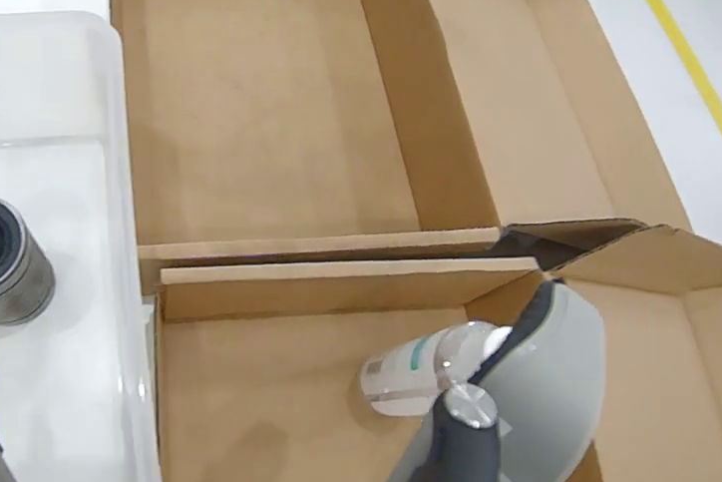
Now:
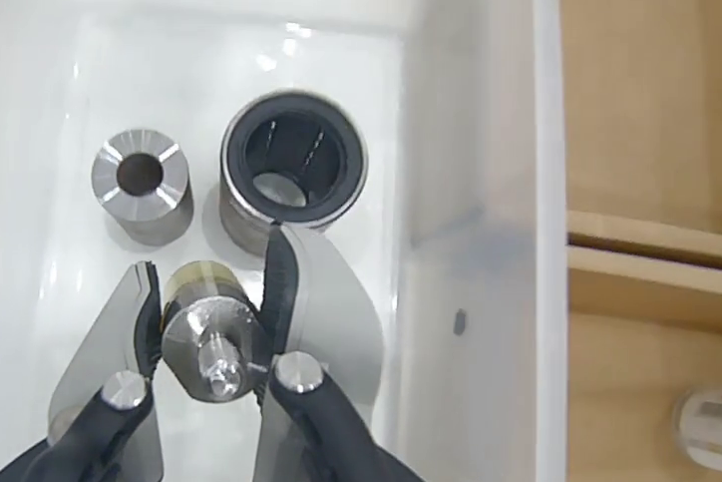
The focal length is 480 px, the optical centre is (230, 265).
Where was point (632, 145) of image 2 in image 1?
[291, 186]
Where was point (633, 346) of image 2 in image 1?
[316, 333]
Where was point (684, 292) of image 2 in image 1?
[286, 282]
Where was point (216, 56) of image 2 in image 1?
out of view
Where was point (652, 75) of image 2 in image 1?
[300, 134]
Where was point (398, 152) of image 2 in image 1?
[110, 224]
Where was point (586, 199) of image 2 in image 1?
[261, 231]
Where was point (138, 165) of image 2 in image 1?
out of view
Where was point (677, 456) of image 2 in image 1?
[371, 411]
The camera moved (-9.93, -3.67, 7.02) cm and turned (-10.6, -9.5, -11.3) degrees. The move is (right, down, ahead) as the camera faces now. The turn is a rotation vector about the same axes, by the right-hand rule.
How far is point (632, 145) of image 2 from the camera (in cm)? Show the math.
In image 1: (291, 186)
Lens distortion: too large to triangulate
Depth by eye ≈ 23.7 cm
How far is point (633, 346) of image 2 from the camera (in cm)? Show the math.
In image 1: (316, 333)
Lens distortion: too large to triangulate
Depth by eye ≈ 22.4 cm
